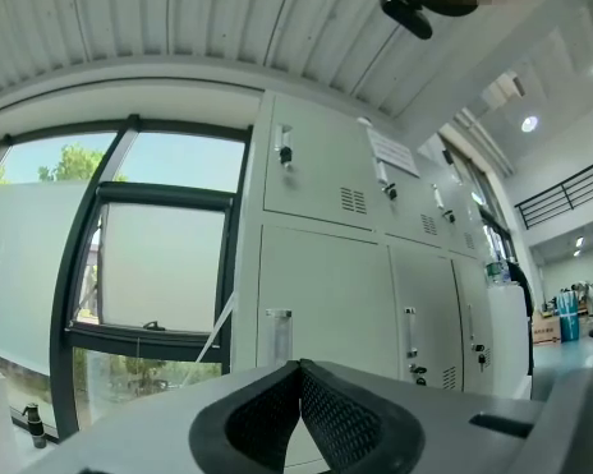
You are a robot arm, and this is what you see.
Do you think point <212, 116> or point <451, 308> is closer to the camera?
A. point <212, 116>
B. point <451, 308>
-> B
Which object, point <349, 339> or point <446, 178>, has more distance to the camera?
A. point <446, 178>
B. point <349, 339>
-> A
Please tell me the depth of point <145, 225> as seen from the camera.
A. 141 centimetres
B. 98 centimetres
C. 68 centimetres
-> B
does the camera sit more than 300 centimetres from point <362, 111>
A. Yes
B. No
-> B
Please tell me the depth of point <446, 263> as seen from the camera.
A. 49 centimetres
B. 79 centimetres
-> A
Measure point <362, 111> to point <446, 178>, straight line.
A. 56 centimetres
B. 99 centimetres
-> B
